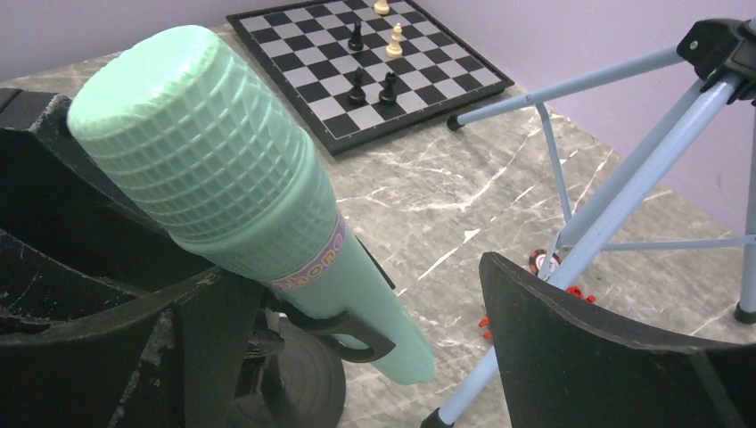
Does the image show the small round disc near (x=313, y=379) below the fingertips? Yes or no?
Yes.
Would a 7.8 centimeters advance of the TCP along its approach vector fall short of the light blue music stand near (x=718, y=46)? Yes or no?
yes
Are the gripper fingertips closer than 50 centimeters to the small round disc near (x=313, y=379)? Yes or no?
yes
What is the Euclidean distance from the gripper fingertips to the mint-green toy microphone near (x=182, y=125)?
My estimate: 8.9 centimeters.
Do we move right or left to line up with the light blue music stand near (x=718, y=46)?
I'm going with right.
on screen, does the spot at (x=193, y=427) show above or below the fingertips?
The spot at (x=193, y=427) appears below the fingertips in the image.
